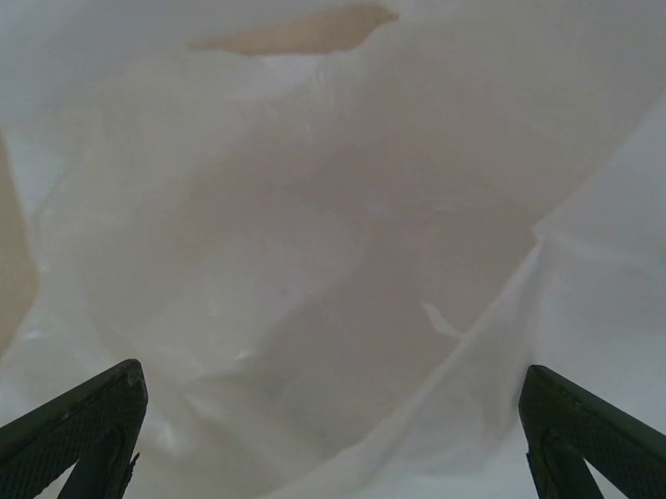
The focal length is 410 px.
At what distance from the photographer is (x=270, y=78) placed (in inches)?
7.04

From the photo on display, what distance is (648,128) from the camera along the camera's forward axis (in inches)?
6.73

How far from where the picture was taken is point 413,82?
0.580 feet

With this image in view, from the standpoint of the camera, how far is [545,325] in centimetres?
16.5

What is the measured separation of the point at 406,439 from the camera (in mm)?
156

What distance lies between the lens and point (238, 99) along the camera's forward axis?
178 millimetres

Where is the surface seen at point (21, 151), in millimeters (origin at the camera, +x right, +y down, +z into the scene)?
(-134, -42, 176)

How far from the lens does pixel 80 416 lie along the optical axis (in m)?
0.071

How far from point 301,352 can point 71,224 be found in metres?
0.110

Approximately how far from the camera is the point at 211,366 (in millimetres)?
159

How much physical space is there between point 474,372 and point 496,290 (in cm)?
3.3

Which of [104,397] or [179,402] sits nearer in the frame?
[104,397]

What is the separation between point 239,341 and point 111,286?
0.057m

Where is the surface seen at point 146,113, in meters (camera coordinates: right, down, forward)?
(-0.080, -0.058, 0.178)

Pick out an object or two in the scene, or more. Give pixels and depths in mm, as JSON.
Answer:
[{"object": "bag", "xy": [333, 260], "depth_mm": 165}]

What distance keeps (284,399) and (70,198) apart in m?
0.123

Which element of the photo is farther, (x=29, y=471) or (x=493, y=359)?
(x=493, y=359)
